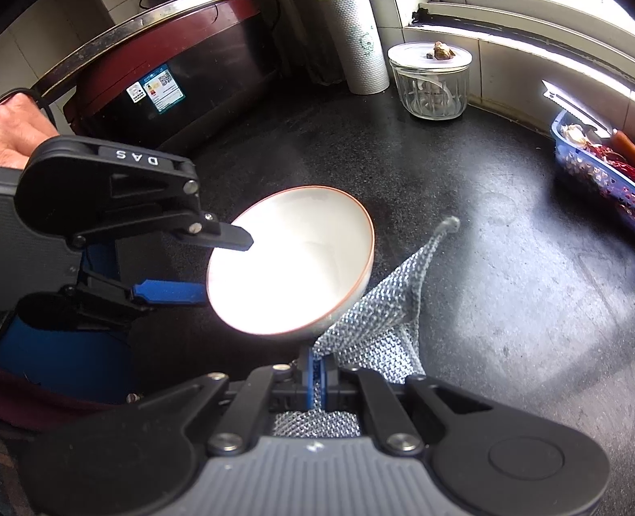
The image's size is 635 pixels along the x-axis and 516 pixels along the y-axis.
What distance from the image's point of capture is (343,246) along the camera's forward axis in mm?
180

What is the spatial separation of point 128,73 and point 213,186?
0.709ft

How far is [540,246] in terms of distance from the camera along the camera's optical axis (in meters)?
0.20

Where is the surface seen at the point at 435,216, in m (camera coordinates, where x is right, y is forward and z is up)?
(0.101, 0.245, 0.037)

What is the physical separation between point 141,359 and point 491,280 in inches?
12.47

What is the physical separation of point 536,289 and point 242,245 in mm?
213

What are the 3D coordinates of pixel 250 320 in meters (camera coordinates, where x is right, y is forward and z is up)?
(-0.037, 0.159, -0.034)

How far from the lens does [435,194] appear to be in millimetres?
260

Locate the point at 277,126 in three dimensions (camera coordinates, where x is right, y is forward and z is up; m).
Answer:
(-0.062, 0.432, 0.203)

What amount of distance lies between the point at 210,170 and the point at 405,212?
0.965 feet

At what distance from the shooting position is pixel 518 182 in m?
0.24

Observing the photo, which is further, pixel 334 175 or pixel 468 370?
pixel 334 175

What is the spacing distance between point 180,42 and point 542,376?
536 mm

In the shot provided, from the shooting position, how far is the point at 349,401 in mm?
86

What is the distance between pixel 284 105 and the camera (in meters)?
0.47

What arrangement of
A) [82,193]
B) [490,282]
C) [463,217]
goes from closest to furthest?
1. [82,193]
2. [490,282]
3. [463,217]

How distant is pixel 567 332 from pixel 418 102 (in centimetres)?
29.5

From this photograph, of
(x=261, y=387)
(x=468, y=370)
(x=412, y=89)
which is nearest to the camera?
(x=261, y=387)

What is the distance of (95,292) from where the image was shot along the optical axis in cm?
14.5

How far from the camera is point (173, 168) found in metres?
0.14

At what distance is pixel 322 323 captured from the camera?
0.14 m

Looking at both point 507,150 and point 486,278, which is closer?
point 486,278

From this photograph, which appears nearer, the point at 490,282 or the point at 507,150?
the point at 490,282
